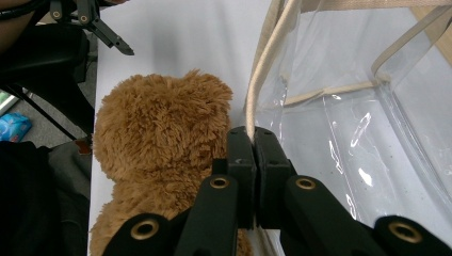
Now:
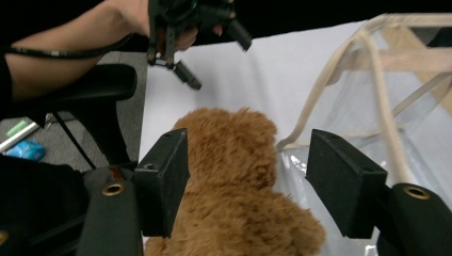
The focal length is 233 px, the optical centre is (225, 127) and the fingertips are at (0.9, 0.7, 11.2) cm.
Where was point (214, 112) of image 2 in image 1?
[148, 80]
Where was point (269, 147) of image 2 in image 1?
[216, 118]
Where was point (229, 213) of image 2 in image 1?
[158, 204]
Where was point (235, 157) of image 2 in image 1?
[168, 135]
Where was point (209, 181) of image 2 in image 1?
[138, 167]
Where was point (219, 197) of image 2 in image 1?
[149, 185]
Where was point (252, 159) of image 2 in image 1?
[191, 136]
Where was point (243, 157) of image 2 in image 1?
[180, 134]
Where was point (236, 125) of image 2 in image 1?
[172, 95]
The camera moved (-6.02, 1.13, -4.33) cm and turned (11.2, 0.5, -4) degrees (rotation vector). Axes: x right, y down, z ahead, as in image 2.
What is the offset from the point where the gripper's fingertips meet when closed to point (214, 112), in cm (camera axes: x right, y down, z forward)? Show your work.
Match in image 1: (148, 80)
Lens distortion: small
Without the rotation = (148, 80) rotated by (-11.2, -0.5, 4) degrees = (149, 121)
Shift in x = 149 - 214 = -65 px
Pixels from centre = 149 - 225 = -76 px
Depth = (focal length * move right - pixels from centre * move ahead) / shift = (233 * (-6.02) - (-76) * (-4.33)) / (-65) = (-1402.66 - 329.08) / (-65) = -1731.74 / (-65) = 26.6 cm
Right of the camera = (x - centre x) * depth / focal length = (214 - 225) * 26.6 / 233 = -1.3 cm
Down from the camera = (y - centre y) * depth / focal length = (112 - 127) * 26.6 / 233 = -1.7 cm
From the fingertips = (right, down, depth) - fingertips = (-1.3, -1.7, 26.6) - (0.9, 0.7, 11.2) = (-2.2, -2.4, 15.4) cm
Between the fingers? no
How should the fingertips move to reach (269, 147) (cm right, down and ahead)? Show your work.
Match in image 1: (216, 118)
Lens distortion: small
Without the rotation = (216, 118) rotated by (-11.2, -0.5, 4) degrees = (213, 163)
Shift in x = 213 - 269 = -56 px
Pixels from centre = 213 - 225 = -12 px
Depth = (focal length * move right - pixels from centre * move ahead) / shift = (233 * (-6.02) - (-12) * (-4.33)) / (-56) = (-1402.66 - 51.96) / (-56) = -1454.62 / (-56) = 26.0 cm
Right of the camera = (x - centre x) * depth / focal length = (269 - 225) * 26.0 / 233 = 4.9 cm
Down from the camera = (y - centre y) * depth / focal length = (147 - 127) * 26.0 / 233 = 2.2 cm
From the fingertips = (right, down, depth) - fingertips = (4.9, 2.2, 26.0) - (0.9, 0.7, 11.2) = (4.0, 1.5, 14.8) cm
Between the fingers? no
